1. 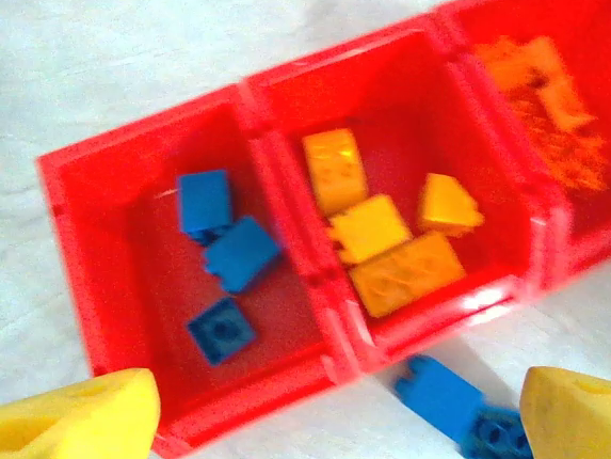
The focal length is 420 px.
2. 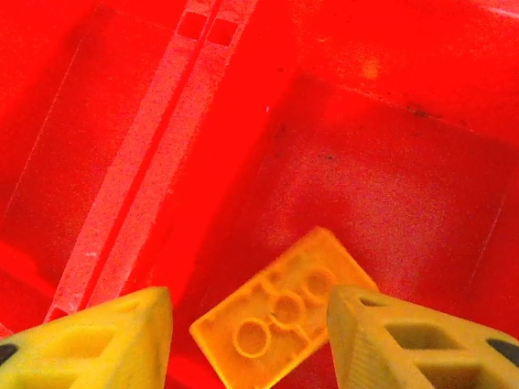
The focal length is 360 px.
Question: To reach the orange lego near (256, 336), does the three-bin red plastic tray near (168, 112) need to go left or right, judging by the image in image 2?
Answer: right

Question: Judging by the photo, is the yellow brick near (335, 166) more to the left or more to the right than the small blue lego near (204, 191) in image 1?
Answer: right

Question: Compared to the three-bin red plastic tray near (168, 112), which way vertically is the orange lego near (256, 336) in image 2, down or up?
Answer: down

